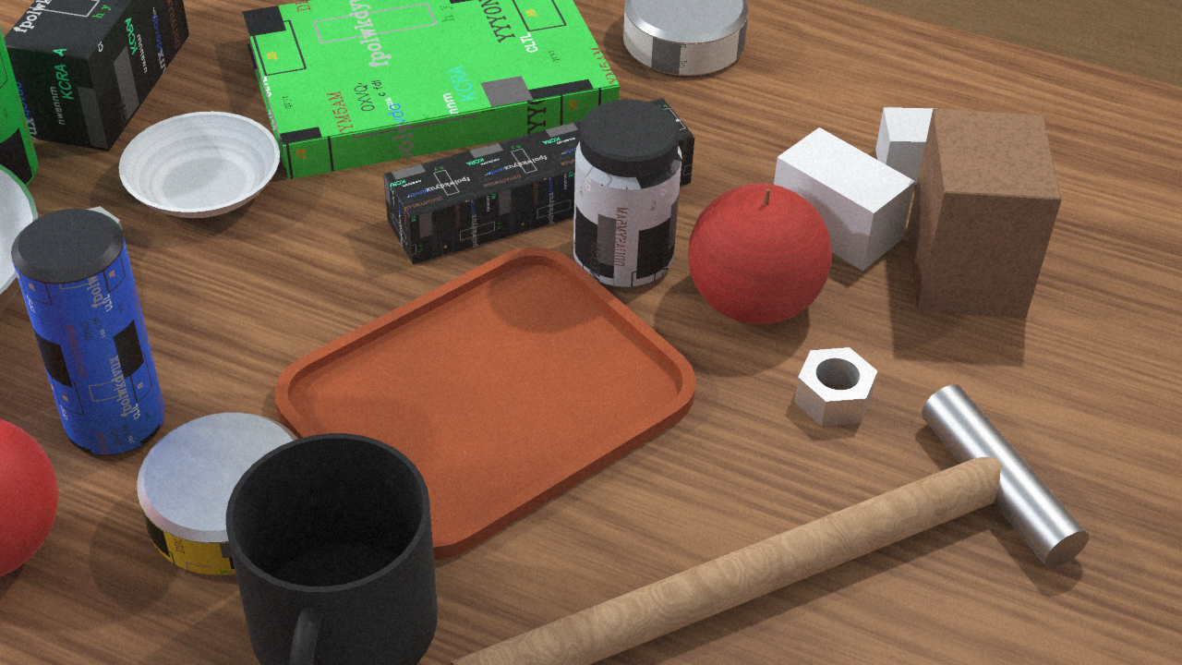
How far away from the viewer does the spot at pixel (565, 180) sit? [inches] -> Around 38.9 inches.
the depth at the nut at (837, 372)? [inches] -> The camera is 35.9 inches from the nut at (837, 372).
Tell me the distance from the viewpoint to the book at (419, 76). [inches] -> I'd estimate 42.0 inches.
